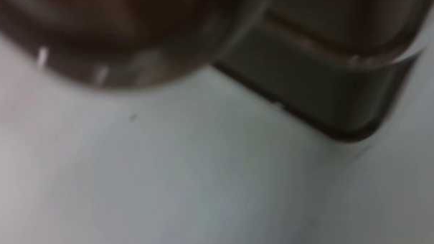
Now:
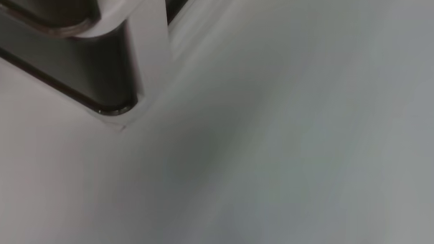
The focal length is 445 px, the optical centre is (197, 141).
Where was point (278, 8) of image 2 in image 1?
out of view
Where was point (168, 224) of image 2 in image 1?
out of view
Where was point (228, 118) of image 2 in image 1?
out of view
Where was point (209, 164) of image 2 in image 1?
out of view
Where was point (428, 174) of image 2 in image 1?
out of view
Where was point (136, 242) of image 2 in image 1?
out of view
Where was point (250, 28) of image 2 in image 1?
out of view
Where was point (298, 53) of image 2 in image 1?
out of view
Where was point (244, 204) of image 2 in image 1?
out of view
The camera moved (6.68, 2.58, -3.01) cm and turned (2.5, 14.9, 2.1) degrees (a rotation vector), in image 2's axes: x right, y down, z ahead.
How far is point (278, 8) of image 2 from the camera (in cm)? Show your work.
In image 1: out of view, so can't triangulate
Depth ≈ 31.0 cm
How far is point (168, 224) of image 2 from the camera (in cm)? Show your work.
In image 1: out of view, so can't triangulate
Depth ≈ 26.4 cm
